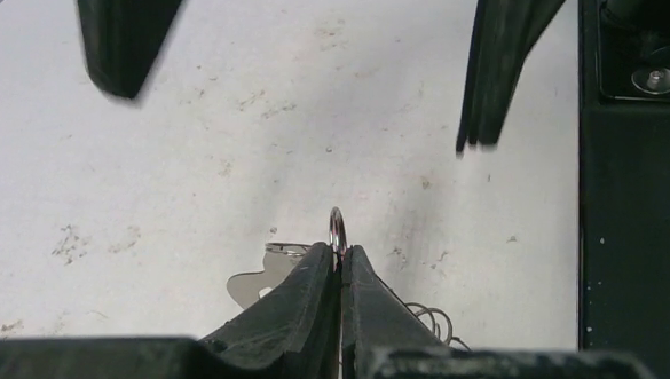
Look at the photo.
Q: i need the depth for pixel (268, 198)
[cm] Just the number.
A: 36.0
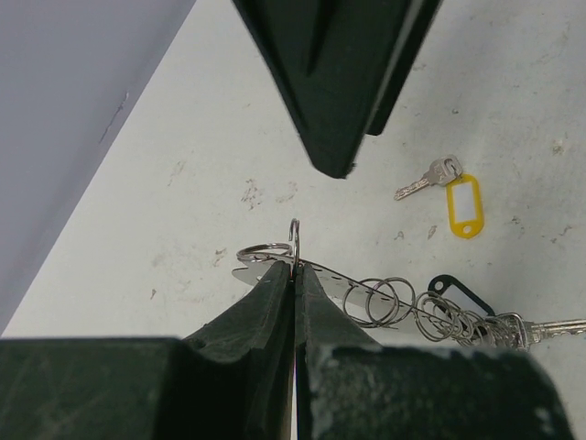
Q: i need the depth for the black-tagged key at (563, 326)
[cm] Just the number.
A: 21.4
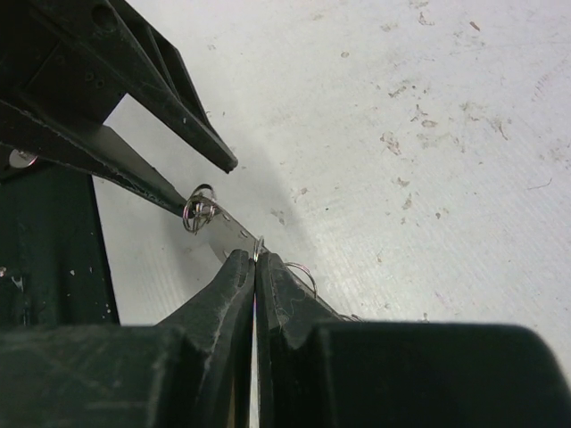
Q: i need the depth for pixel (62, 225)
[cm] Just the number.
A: 29.3
